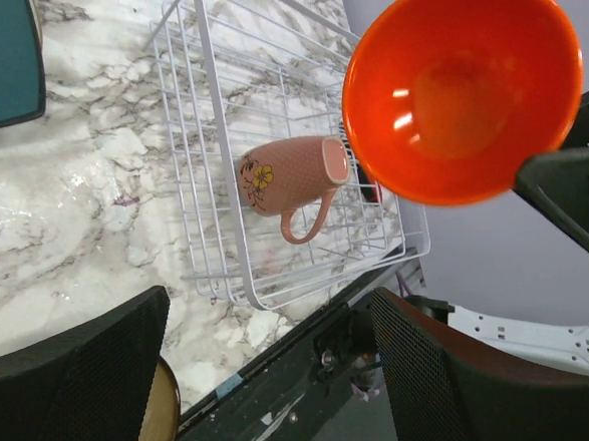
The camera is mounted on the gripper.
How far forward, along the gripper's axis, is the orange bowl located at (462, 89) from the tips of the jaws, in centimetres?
12.5
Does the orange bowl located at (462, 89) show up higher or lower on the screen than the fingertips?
higher
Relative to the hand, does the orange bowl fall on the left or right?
right
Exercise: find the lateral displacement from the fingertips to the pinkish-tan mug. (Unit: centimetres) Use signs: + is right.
+0.5
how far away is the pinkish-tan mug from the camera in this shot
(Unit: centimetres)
40.0
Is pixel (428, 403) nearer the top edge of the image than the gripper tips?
no
